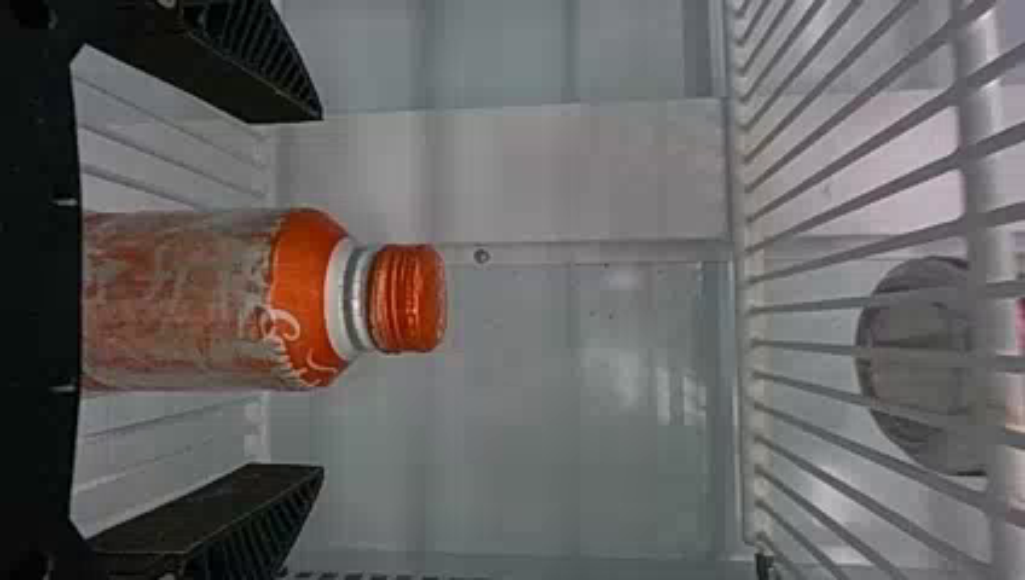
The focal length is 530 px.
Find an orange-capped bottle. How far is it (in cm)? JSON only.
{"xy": [192, 300], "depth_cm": 15.6}
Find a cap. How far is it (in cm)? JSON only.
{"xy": [412, 298], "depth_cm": 16.5}
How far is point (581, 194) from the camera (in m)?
0.312
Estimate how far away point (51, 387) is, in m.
0.083
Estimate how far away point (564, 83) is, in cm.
33.8
